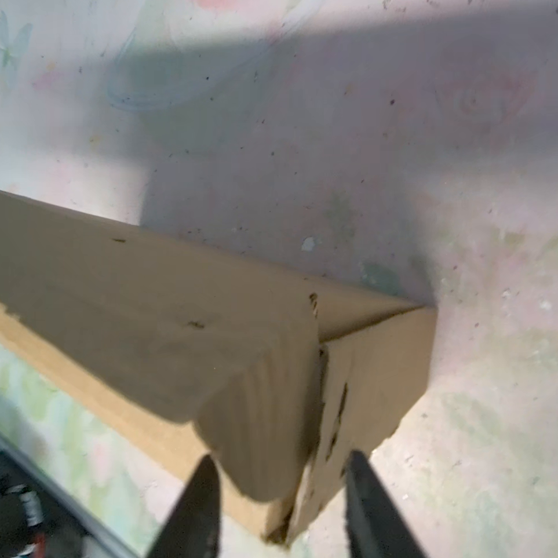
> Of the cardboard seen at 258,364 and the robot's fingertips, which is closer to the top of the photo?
the cardboard seen at 258,364
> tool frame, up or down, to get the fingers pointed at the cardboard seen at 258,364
up
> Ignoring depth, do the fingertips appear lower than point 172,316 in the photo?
yes
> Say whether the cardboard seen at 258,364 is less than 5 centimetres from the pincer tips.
yes
